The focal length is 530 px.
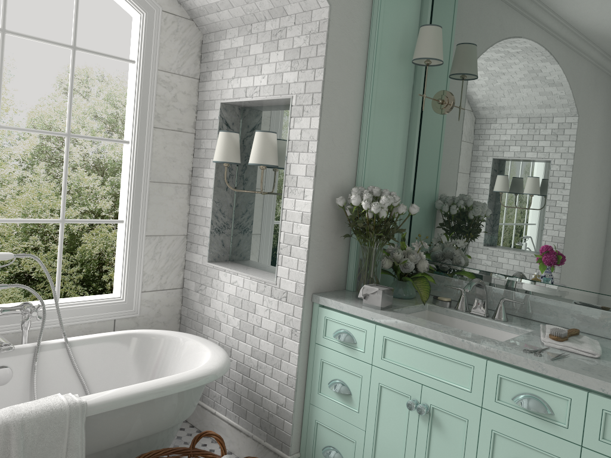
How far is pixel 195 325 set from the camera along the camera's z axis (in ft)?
12.1

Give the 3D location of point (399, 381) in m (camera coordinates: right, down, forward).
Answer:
(0.46, 0.86, 2.59)

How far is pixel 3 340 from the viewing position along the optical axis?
2682 millimetres

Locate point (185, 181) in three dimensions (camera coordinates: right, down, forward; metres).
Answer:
(-0.85, -0.18, 3.75)

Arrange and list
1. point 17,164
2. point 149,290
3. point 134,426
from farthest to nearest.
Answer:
point 17,164
point 149,290
point 134,426

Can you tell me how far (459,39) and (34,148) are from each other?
671cm

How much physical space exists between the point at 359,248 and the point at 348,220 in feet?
0.74

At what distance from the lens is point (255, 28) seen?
3324 millimetres

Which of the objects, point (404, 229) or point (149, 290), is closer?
point (404, 229)

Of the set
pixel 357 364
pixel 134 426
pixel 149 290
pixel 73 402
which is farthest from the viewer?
pixel 149 290

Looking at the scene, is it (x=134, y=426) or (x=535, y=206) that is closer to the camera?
(x=134, y=426)

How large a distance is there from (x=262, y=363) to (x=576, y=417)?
1747 millimetres

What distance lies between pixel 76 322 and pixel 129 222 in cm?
70

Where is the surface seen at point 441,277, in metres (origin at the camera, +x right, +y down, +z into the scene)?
(0.83, 0.43, 3.23)

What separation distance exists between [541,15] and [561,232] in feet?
3.87

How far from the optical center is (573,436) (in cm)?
203

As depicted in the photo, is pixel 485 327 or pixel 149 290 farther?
pixel 149 290

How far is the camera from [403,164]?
3.42 m

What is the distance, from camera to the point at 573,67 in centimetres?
275

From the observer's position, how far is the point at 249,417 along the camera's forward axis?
3.27 metres

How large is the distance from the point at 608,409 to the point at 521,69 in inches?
71.2

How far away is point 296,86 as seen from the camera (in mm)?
3045

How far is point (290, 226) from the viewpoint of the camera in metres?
3.05
